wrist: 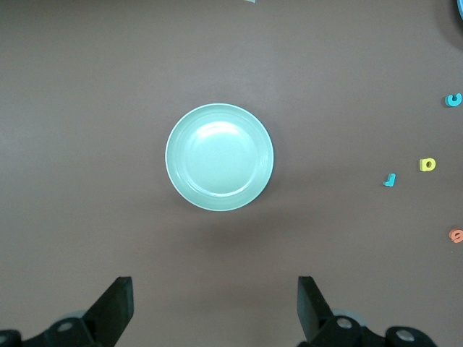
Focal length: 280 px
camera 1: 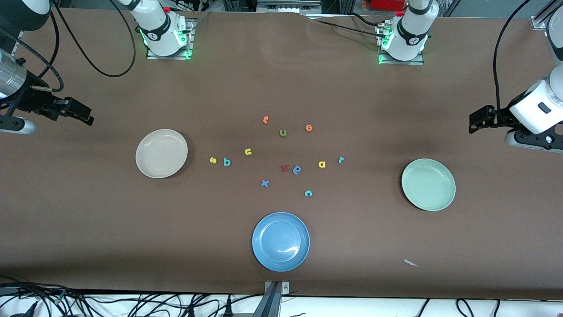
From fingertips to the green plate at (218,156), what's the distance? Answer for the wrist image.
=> 0.376 metres.
